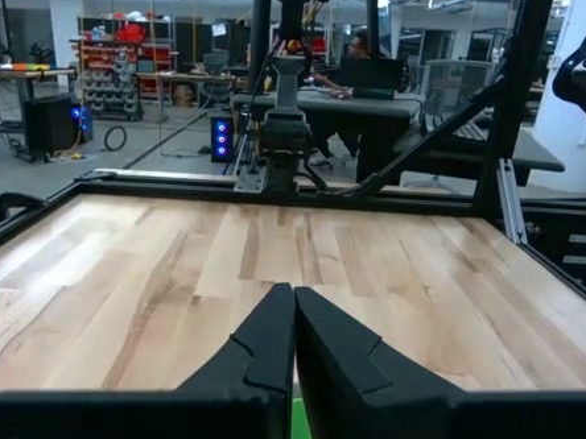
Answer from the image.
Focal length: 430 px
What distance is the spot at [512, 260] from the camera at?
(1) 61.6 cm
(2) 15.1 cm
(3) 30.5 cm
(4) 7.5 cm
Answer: (1)
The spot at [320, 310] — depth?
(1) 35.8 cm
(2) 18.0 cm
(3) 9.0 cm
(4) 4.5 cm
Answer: (3)
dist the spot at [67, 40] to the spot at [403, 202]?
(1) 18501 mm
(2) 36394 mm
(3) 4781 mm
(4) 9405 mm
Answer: (3)
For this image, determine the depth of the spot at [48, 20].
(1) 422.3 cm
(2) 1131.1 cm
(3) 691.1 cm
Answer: (1)
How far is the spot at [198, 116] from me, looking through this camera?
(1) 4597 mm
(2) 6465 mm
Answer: (1)
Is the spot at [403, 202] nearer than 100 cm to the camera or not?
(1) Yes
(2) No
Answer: (1)
